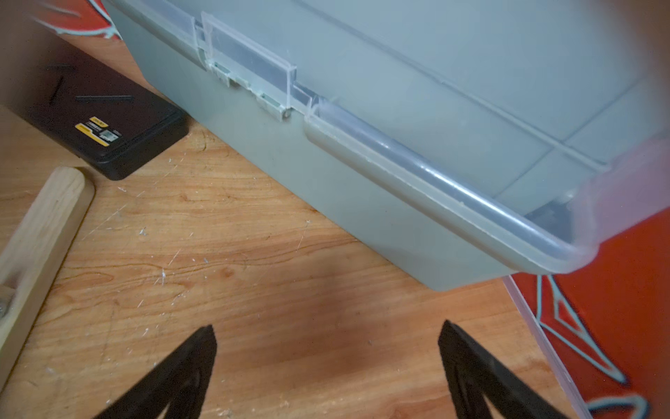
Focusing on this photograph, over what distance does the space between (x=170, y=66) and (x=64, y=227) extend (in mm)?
185

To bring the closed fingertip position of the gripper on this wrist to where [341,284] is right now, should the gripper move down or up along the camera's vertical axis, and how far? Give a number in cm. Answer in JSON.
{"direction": "down", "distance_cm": 2.4}

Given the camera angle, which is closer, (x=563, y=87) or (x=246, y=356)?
(x=563, y=87)

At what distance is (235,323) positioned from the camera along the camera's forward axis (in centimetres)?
21.6

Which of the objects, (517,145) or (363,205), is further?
(363,205)

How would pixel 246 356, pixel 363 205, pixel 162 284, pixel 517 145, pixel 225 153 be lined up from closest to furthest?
pixel 517 145 < pixel 363 205 < pixel 246 356 < pixel 162 284 < pixel 225 153

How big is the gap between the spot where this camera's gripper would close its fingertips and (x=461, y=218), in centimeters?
7.9

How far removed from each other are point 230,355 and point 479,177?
230 millimetres

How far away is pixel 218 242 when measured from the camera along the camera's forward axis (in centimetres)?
24.8

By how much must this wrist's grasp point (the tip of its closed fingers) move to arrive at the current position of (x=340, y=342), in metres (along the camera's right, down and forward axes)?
(0.011, 0.067, 0.119)

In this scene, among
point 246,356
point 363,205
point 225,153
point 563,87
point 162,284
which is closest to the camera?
point 563,87

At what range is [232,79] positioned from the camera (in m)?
0.15

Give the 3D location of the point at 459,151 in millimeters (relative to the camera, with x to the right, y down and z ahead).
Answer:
(69, -26, 123)

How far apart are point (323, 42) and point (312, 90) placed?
0.095 ft

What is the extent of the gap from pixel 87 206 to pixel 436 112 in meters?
0.35

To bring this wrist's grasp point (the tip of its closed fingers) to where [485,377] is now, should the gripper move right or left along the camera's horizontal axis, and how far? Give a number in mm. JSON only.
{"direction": "right", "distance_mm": 49}

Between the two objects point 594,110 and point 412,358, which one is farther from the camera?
point 412,358

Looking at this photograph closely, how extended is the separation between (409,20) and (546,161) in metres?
0.08

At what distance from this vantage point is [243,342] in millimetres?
210

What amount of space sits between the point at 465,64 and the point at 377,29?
41 millimetres

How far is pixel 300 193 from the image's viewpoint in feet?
0.81

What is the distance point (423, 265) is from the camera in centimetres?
19.2

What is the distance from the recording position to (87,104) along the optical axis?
0.28 meters

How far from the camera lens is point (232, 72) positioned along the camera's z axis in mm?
151

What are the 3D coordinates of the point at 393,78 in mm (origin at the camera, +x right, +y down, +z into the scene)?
(33, -59, 117)

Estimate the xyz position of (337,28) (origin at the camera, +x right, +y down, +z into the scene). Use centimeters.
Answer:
(0.5, -8.4, 12.1)

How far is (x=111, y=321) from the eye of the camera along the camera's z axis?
0.21m
